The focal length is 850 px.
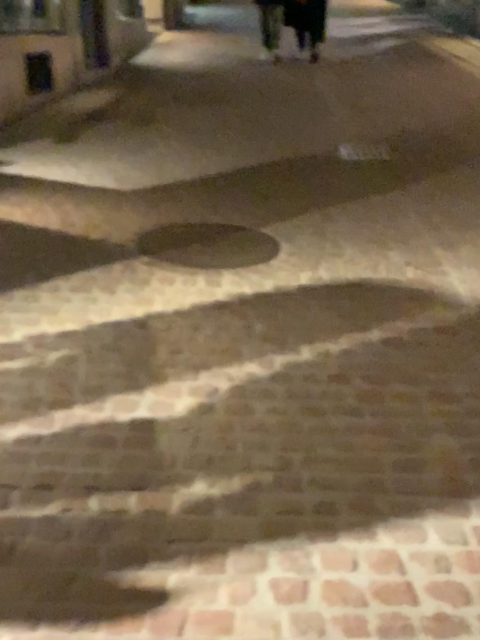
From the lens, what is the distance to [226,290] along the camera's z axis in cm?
364

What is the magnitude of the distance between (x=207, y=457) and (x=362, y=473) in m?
0.44

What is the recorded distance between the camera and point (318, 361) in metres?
3.01

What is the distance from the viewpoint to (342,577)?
194 centimetres

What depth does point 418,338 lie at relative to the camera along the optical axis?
127 inches

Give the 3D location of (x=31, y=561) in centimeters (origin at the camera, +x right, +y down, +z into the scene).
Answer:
(-49, 57, 197)

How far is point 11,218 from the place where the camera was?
433cm

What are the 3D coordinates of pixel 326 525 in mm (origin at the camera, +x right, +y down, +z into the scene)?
(219, 518, 2130)

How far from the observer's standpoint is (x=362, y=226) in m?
4.42

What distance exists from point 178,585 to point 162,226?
8.80 ft

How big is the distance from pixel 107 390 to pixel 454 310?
1.52 metres

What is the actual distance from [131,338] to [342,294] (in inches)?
38.7

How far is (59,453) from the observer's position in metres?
2.41

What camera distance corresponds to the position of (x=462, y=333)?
129 inches

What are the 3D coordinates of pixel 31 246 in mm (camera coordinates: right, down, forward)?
(-1005, -354, 4140)

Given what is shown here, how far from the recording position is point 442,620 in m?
1.82
